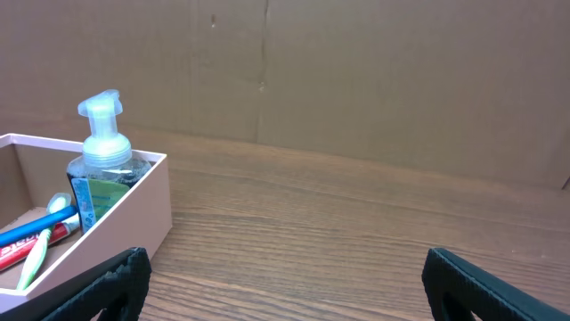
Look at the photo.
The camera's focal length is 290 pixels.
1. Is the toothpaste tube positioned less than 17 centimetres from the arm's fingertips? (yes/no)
No.
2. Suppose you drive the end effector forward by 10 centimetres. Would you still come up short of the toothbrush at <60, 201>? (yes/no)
Yes.
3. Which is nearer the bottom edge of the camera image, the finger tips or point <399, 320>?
Point <399, 320> is closer to the bottom edge than the finger tips.
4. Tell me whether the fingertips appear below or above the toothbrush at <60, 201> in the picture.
The fingertips appear below the toothbrush at <60, 201> in the picture.
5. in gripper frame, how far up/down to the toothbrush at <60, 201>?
The up/down move of the end effector in its own frame that lines it up with the toothbrush at <60, 201> is 11.2 centimetres down.
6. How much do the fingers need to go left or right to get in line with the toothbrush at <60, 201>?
Centering the tool tip on the toothbrush at <60, 201> calls for a sideways translation of 26.1 centimetres left.
